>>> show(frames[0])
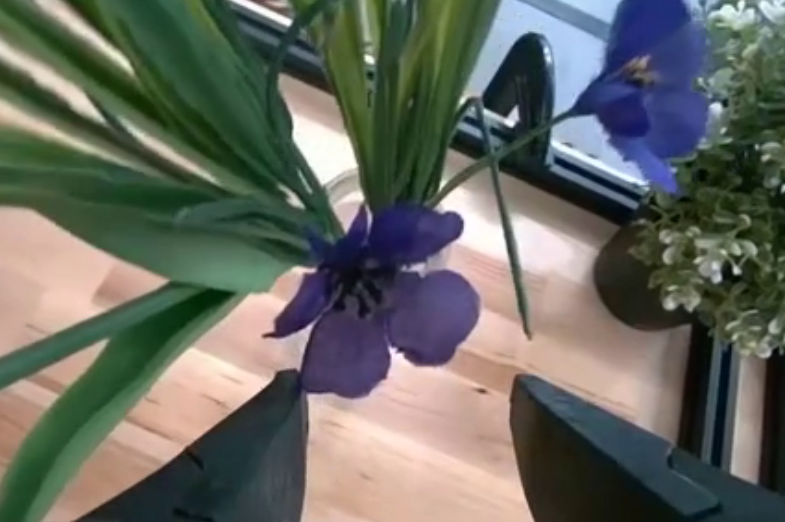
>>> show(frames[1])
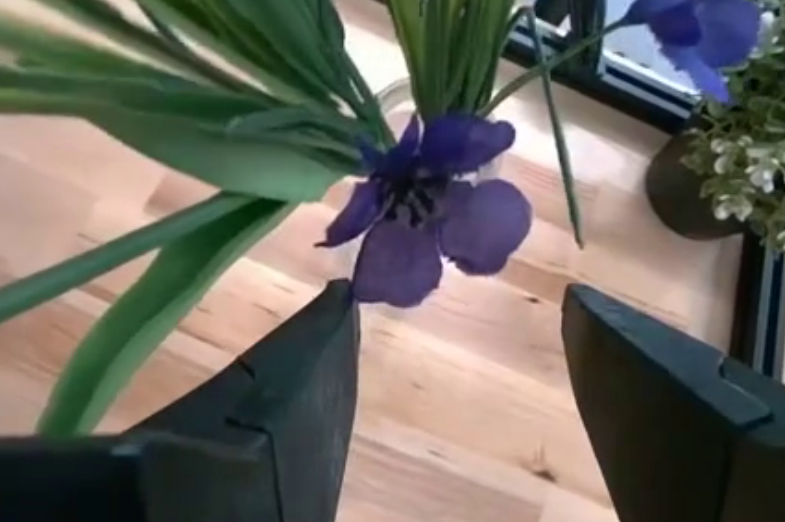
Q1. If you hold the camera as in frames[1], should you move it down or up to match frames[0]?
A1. up

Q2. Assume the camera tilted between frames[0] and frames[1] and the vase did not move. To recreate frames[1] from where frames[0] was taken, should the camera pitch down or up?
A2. down

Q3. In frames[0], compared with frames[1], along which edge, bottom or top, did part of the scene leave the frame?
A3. bottom

